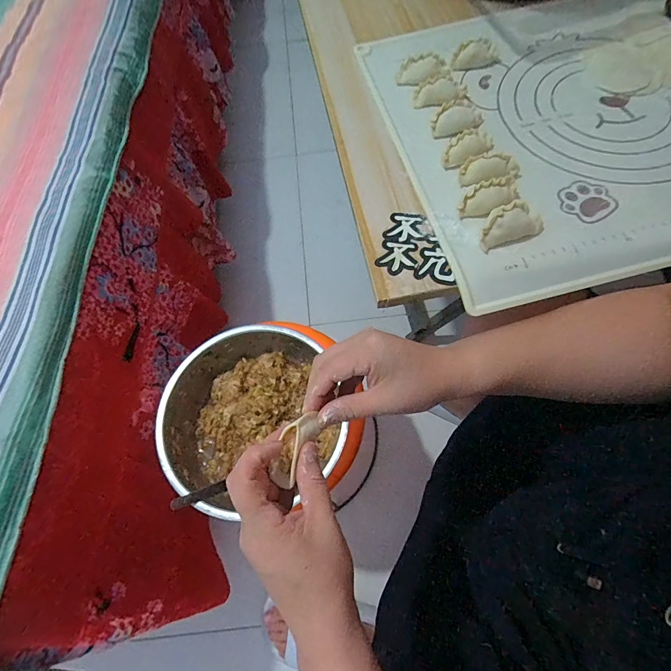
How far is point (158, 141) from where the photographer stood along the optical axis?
2.301ft

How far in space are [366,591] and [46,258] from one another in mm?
734

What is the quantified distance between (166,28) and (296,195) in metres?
0.465

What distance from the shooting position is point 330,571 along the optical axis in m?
0.226

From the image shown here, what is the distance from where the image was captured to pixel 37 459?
0.358 meters

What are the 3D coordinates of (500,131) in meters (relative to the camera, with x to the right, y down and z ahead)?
(0.175, -0.216, 0.381)

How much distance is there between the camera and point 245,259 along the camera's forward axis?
970 mm

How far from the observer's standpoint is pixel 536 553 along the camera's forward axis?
38.6 cm

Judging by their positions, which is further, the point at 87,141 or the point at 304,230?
the point at 304,230

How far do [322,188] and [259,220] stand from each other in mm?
205

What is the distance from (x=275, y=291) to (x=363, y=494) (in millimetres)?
548

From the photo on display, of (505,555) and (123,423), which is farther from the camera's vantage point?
(123,423)

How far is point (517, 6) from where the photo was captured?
48.1 cm

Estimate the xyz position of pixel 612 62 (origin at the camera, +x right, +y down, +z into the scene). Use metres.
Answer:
(0.319, -0.314, 0.415)

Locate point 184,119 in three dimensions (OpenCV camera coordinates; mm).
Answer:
(-330, -472, 789)

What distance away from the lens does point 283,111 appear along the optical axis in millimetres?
1268

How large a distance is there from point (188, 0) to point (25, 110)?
680mm

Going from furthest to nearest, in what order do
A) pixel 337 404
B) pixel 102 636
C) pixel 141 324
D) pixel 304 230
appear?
1. pixel 304 230
2. pixel 141 324
3. pixel 102 636
4. pixel 337 404

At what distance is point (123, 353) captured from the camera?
1.679 ft

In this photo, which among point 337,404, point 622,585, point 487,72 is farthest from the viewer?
point 487,72

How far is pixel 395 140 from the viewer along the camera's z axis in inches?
15.61

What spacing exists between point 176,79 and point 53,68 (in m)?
0.315
